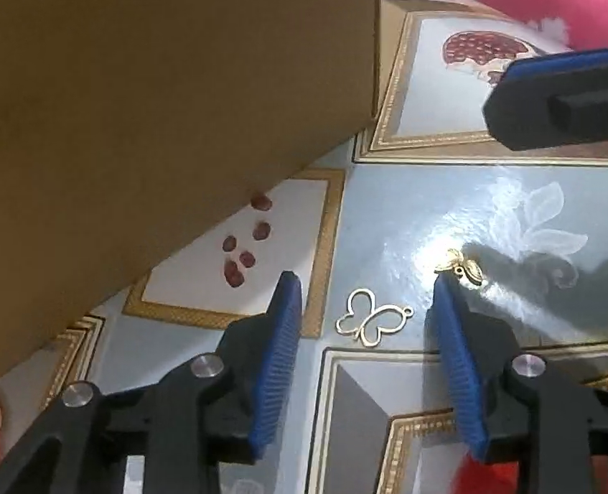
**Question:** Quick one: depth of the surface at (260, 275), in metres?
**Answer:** 0.138 m

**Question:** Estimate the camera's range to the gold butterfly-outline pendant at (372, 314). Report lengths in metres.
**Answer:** 0.126 m

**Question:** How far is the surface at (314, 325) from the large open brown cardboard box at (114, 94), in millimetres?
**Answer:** 82 mm

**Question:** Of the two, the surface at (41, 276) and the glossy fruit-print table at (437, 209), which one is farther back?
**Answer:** The glossy fruit-print table at (437, 209)

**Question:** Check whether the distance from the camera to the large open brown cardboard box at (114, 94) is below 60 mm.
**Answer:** Nope

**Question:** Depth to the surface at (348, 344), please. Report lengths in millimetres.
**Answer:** 122 mm

